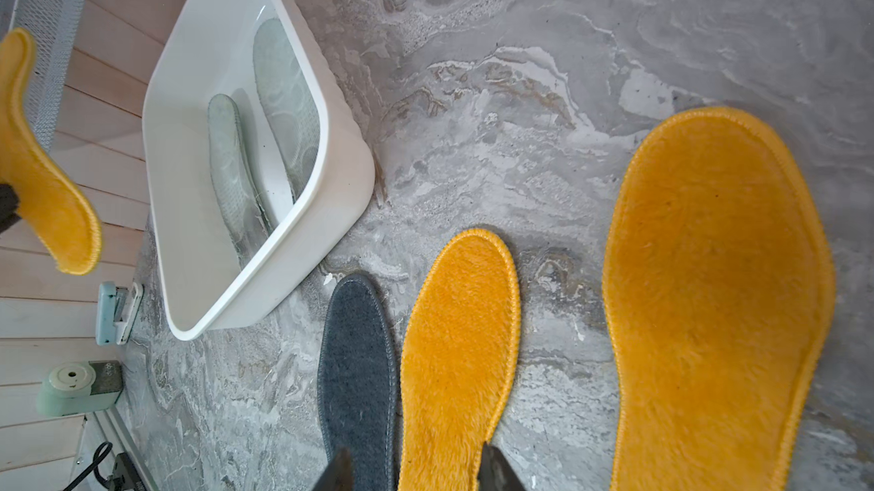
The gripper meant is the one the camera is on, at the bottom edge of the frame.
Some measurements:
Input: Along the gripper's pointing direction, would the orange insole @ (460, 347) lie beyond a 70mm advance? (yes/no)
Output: yes
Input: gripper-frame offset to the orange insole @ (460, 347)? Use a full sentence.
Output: The fingertips will meet the orange insole @ (460, 347) after a gripper-frame move of 25mm right, 47mm down and 112mm forward.
